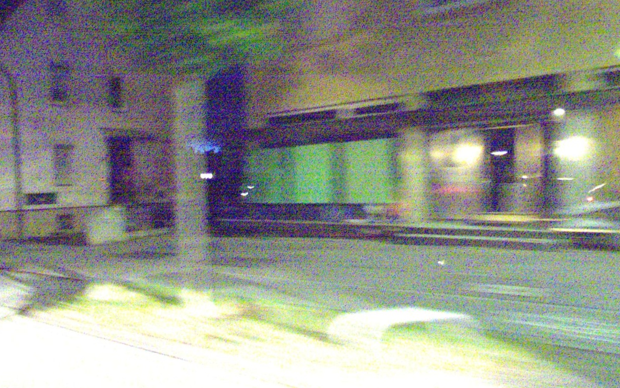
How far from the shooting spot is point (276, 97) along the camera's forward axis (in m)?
14.4

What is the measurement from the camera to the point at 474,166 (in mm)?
12917

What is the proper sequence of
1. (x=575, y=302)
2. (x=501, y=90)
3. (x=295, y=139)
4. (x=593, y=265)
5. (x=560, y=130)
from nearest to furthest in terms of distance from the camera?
(x=575, y=302) < (x=593, y=265) < (x=501, y=90) < (x=295, y=139) < (x=560, y=130)

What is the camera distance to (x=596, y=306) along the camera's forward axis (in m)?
6.09

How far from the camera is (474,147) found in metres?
12.9

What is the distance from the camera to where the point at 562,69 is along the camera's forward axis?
10.7m

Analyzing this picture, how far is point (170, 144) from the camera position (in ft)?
76.7

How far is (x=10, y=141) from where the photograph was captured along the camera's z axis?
17.0 metres

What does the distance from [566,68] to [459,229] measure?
13.7 feet

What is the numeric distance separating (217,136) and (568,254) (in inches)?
356

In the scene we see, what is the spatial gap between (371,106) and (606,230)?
5.56 m

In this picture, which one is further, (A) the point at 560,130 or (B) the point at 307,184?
(A) the point at 560,130

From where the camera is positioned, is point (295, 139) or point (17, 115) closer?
point (295, 139)

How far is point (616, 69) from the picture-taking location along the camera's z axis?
10.5 meters

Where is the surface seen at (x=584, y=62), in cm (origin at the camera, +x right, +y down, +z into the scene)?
(504, -237, 1056)

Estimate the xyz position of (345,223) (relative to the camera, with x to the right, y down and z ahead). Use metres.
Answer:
(0.82, 0.70, 13.03)

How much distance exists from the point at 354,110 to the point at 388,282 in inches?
269

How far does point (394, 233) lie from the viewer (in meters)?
12.0

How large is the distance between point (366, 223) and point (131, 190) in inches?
494

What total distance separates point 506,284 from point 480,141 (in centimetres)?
603

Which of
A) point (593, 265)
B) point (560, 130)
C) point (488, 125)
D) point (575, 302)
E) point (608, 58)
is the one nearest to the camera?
point (575, 302)

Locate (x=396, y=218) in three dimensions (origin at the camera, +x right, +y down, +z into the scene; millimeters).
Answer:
(1941, 557, 12458)

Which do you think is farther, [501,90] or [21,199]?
[21,199]
